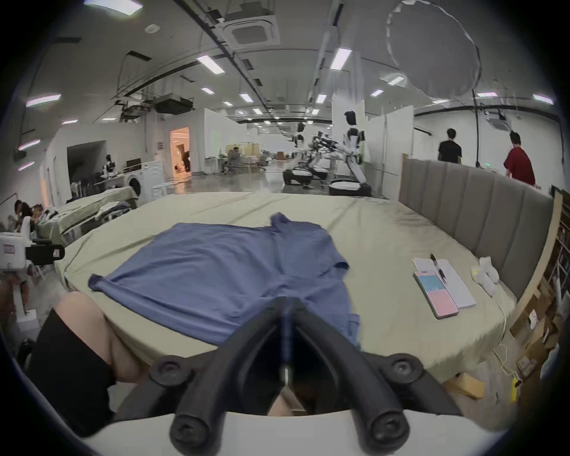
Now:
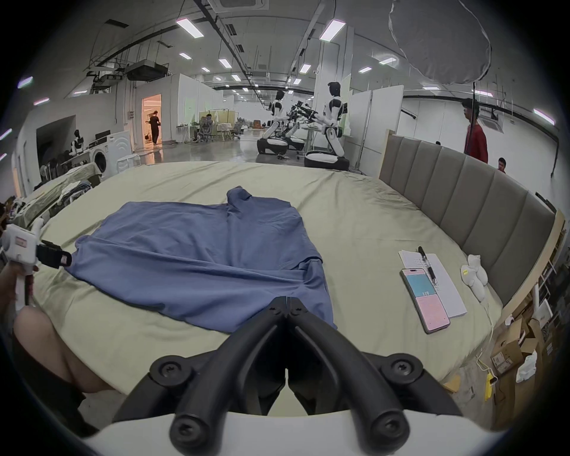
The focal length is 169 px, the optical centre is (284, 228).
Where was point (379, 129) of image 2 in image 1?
[395, 153]
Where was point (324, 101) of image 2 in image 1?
[342, 131]
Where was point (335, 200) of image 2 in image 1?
[358, 222]
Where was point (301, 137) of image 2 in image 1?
[324, 167]
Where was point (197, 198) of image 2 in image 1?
[243, 222]
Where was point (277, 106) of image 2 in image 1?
[299, 138]
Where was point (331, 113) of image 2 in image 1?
[350, 142]
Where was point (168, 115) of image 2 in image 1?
[196, 147]
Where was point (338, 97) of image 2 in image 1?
[354, 125]
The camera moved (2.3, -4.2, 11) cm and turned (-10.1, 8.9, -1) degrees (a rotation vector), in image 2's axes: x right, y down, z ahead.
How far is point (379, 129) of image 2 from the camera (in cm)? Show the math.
Match in image 1: (395, 153)
Lens distortion: too large to triangulate
Estimated depth ≈ 236.3 cm
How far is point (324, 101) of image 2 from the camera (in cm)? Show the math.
Match in image 1: (342, 131)
Lens distortion: too large to triangulate
Estimated depth ≈ 473.1 cm
